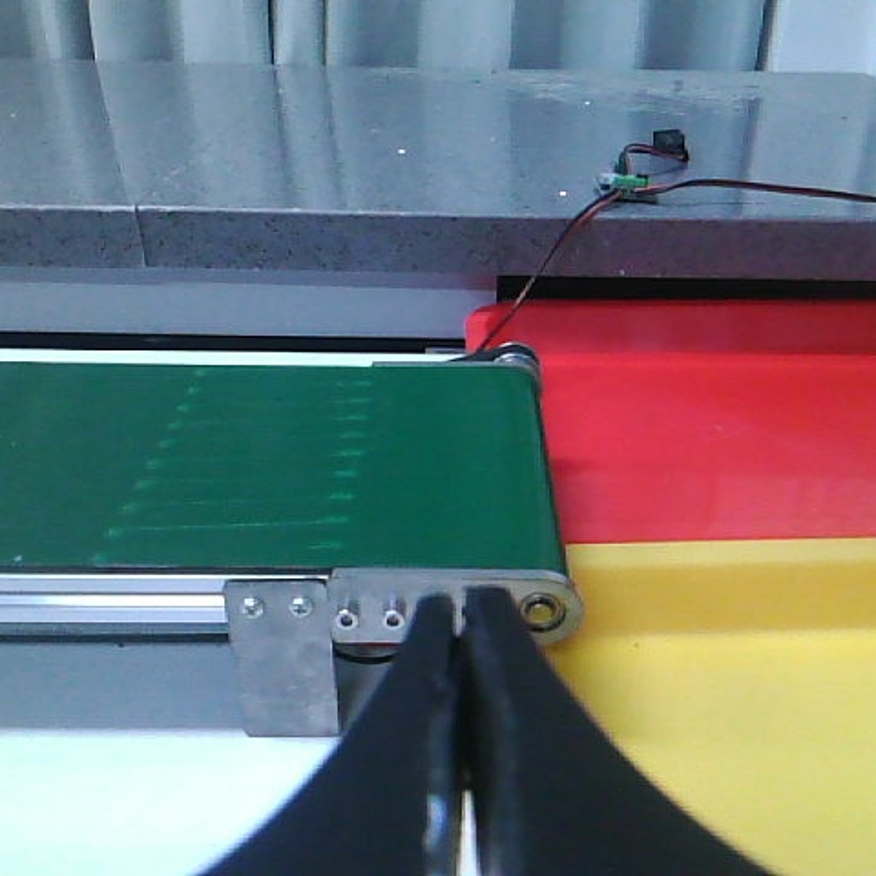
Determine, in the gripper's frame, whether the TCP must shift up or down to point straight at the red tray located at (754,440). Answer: Down
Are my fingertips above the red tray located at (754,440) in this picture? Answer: No
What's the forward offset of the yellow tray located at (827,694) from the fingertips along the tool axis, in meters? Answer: Roughly 0.179 meters
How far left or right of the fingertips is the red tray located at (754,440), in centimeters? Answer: Right: 15.9 centimeters
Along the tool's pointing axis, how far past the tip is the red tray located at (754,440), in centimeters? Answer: Roughly 36.6 centimeters
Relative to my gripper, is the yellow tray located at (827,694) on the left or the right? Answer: Right
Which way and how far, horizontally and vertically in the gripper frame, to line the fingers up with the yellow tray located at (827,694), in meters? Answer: Right: 0.132 meters, down: 0.141 meters
